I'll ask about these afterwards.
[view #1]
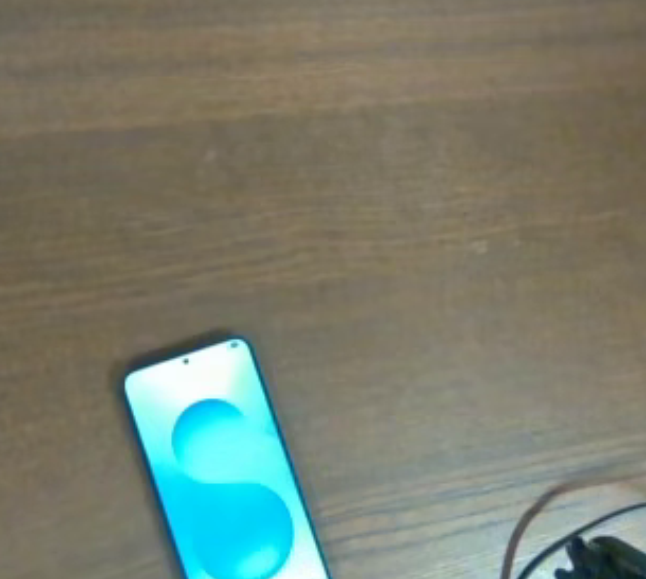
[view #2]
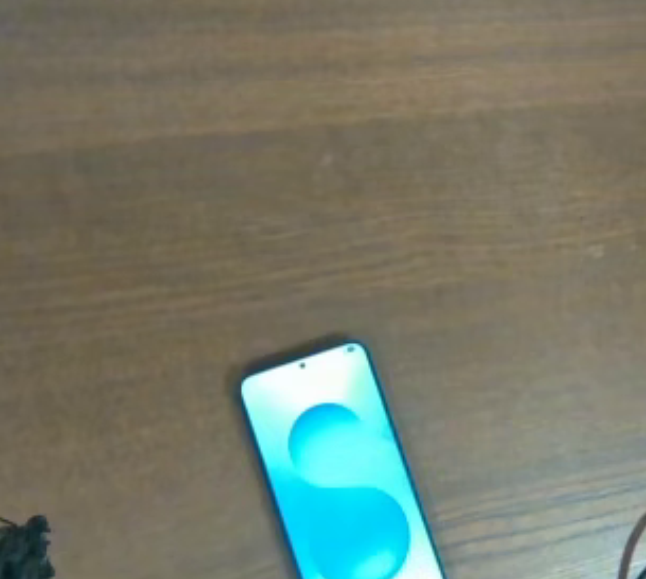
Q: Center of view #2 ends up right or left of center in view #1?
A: left
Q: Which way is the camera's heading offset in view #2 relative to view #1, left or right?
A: left
